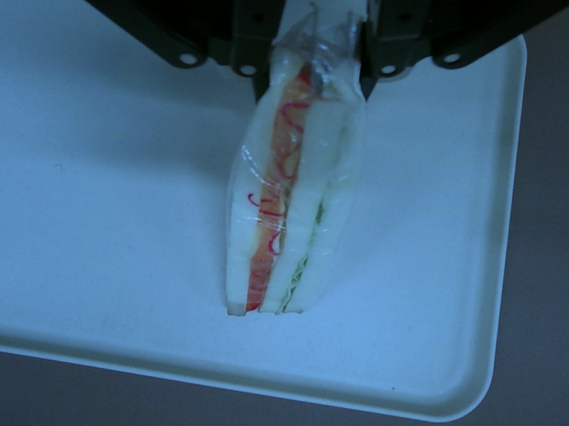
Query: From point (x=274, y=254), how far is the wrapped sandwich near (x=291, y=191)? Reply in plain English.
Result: Somewhere around 1.2 inches.
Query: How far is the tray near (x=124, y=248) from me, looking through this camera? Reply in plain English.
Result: Depth: 8.1 inches.
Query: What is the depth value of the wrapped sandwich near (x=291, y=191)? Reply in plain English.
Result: The camera is 5.0 inches from the wrapped sandwich near (x=291, y=191).
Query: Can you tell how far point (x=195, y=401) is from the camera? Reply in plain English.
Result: Point (x=195, y=401) sits about 7.9 inches away.
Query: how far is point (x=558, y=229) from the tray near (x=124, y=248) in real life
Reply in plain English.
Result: 11.1 inches
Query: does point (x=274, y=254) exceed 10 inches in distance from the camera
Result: No
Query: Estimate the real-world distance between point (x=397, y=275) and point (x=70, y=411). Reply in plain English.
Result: Just about 8.2 inches.
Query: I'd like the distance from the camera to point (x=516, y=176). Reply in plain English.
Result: About 9.1 inches from the camera.
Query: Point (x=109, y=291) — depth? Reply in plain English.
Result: It's 8.0 inches away.
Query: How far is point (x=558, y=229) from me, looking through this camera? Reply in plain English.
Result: Somewhere near 9.0 inches.
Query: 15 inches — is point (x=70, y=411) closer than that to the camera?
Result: Yes
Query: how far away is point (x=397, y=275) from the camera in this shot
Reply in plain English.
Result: It's about 8.5 inches away.
